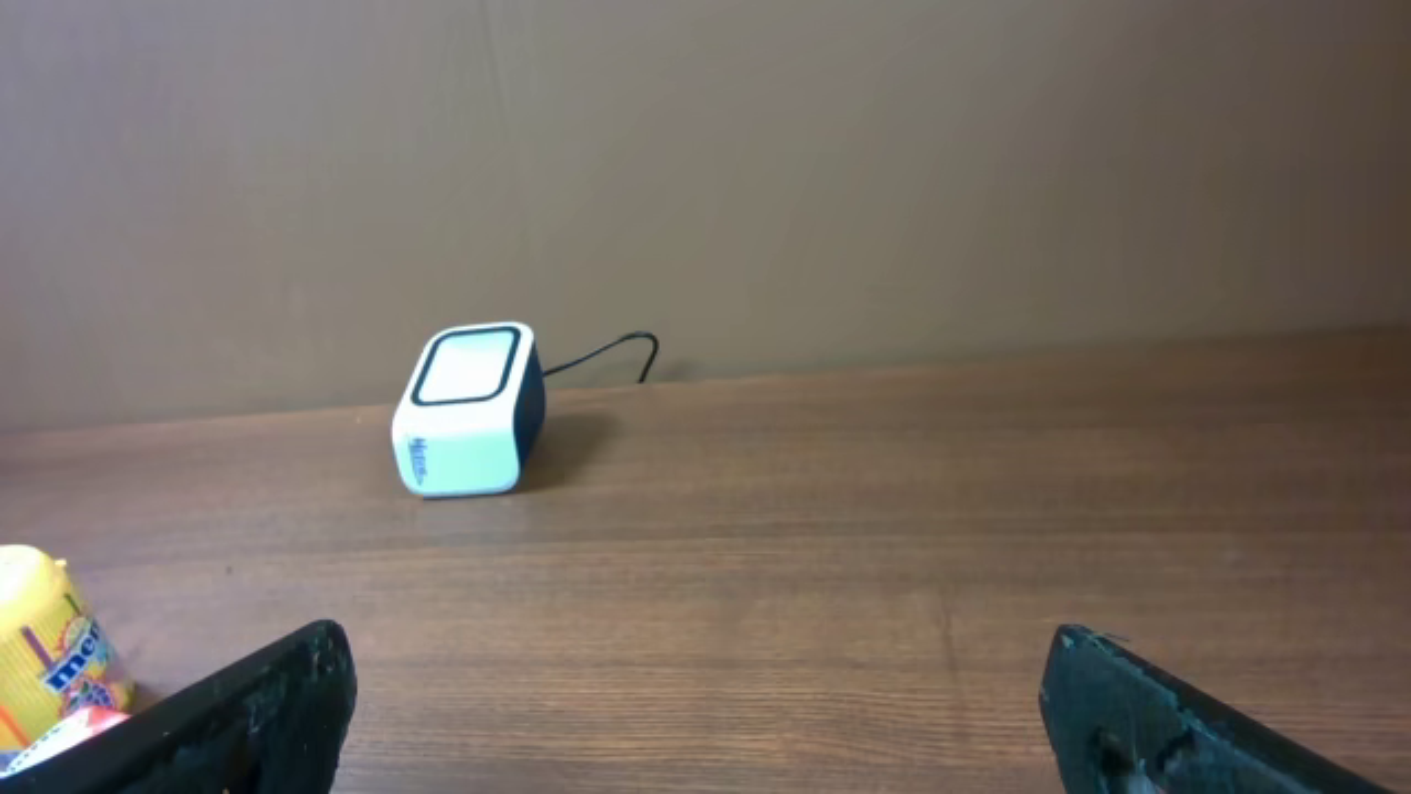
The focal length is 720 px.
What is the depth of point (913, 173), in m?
0.567
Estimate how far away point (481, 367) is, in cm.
52.4
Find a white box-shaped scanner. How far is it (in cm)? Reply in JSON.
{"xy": [468, 420], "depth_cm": 48.8}
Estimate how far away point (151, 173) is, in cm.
62.5
